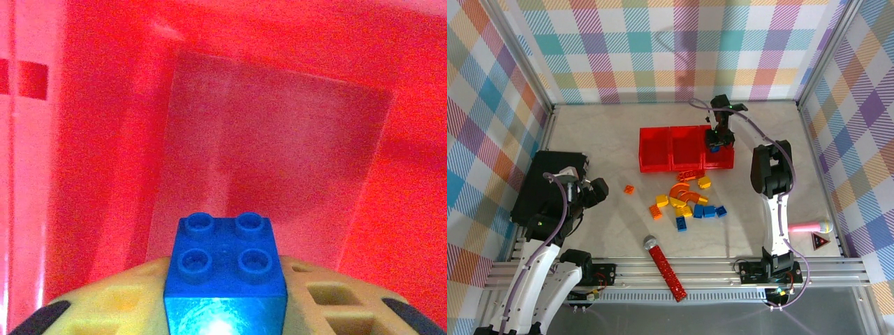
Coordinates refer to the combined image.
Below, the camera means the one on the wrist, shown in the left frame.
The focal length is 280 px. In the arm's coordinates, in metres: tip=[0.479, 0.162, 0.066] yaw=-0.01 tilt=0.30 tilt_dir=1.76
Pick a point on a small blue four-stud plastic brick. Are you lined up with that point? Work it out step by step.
Small blue four-stud plastic brick: pixel (225, 268)
Where the gripper would land: (224, 272)
Offset right in the picture ≈ 0.002 m
Offset up in the picture ≈ 0.012 m
Picture right, in the arm's axes = (cos(yaw), sin(yaw)) = (cos(-0.01), sin(-0.01)) = (1.000, -0.010)
Picture up, in the arm's axes = (-sin(yaw), cos(yaw)) = (0.010, 1.000)
Move = offset right × picture right + offset up × picture up = 0.002 × (1.000, -0.010) + 0.012 × (0.010, 1.000) = (0.002, 0.012) m
Goal = tip + move = (0.479, 0.162) + (0.002, 0.012) = (0.481, 0.174) m
Distance to move = √(0.002² + 0.012²) = 0.012 m
Lined up (within 0.02 m)? 0.012 < 0.02, so yes
